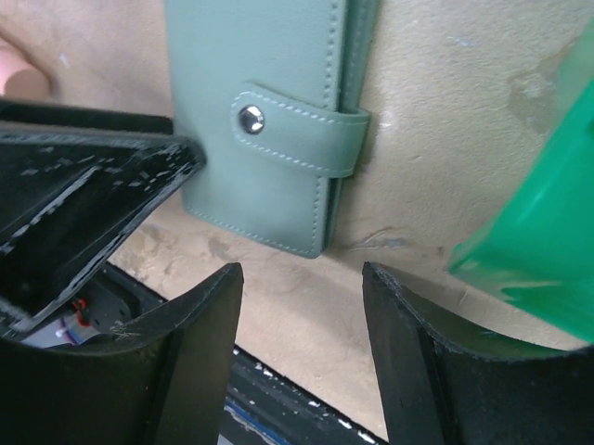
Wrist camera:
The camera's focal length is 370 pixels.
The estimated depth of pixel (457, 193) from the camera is 11.9 cm.
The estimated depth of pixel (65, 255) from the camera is 12.5 cm.
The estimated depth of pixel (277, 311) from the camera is 19.6 cm.
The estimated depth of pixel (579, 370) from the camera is 3.6 cm.
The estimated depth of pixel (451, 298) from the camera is 13.8 cm.
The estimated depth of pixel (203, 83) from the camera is 13.1 cm.
